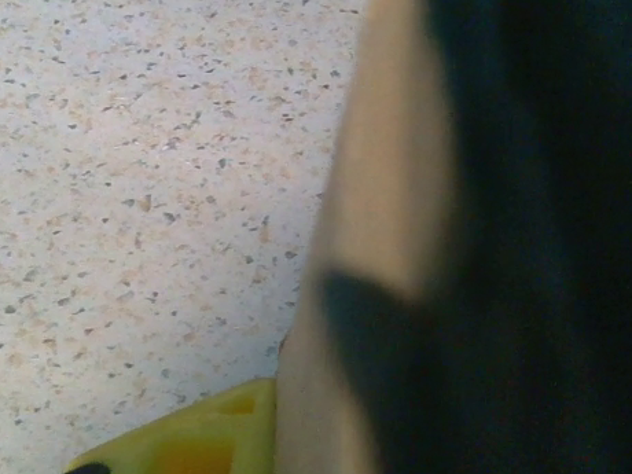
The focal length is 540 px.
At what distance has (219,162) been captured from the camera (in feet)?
0.59

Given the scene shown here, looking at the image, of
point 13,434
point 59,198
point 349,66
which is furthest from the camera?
point 349,66

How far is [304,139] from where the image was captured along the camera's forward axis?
18.8cm

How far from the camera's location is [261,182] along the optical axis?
0.594 ft

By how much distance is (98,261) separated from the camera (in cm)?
16.6

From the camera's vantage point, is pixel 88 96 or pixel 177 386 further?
pixel 88 96

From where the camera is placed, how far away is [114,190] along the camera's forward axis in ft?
0.57

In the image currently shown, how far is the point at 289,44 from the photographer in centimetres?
20.0

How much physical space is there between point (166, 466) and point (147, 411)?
0.302ft

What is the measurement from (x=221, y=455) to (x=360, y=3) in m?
0.19

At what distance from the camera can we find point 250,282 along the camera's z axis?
0.17 metres

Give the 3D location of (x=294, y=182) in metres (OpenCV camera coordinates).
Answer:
(-0.007, -0.019, 0.182)

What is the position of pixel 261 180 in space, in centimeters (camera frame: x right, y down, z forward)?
(-1.9, -1.9, 18.1)

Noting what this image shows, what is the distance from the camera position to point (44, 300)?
160 mm

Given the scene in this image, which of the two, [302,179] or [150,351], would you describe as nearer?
[150,351]

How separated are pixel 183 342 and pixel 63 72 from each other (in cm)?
10.8

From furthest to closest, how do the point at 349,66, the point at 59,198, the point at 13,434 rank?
1. the point at 349,66
2. the point at 59,198
3. the point at 13,434

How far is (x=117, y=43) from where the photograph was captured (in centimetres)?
19.2

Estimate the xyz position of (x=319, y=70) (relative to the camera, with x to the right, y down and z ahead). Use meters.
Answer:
(0.001, -0.062, 0.198)

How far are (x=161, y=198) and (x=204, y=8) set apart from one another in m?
0.08

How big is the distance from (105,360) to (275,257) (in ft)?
0.20

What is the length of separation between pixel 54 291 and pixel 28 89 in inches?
2.99

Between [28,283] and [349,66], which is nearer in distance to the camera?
[28,283]
